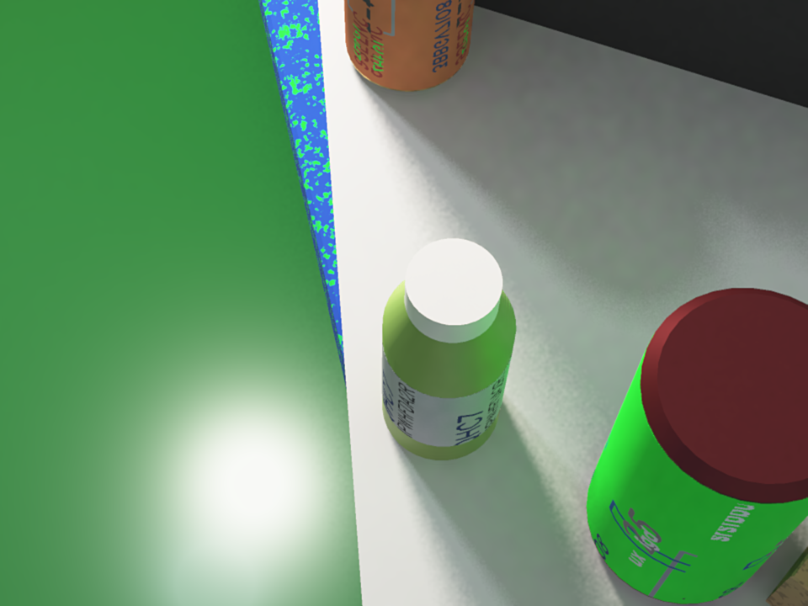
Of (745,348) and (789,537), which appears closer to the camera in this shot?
(745,348)

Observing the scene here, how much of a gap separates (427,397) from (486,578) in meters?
0.077

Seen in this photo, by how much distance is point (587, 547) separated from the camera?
48.8cm

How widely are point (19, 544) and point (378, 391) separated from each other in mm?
900

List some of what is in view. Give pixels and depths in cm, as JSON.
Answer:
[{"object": "bottle", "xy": [446, 350], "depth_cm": 42.8}]

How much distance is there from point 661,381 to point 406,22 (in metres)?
0.206

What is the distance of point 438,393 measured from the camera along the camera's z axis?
444 mm

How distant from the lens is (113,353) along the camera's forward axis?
4.605 feet

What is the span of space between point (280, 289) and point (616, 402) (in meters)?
0.952

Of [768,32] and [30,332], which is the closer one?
[768,32]

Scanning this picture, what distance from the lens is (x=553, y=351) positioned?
20.53 inches

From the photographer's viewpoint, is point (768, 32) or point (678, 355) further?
point (768, 32)

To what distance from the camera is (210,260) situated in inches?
57.20

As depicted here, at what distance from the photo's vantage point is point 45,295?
4.698ft

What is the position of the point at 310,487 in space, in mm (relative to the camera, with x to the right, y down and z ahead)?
(-92, 182, 1343)

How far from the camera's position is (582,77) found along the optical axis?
0.578 metres

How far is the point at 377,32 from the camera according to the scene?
1.764 ft

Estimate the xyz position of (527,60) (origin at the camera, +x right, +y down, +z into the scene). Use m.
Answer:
(0.053, -0.103, 0.581)
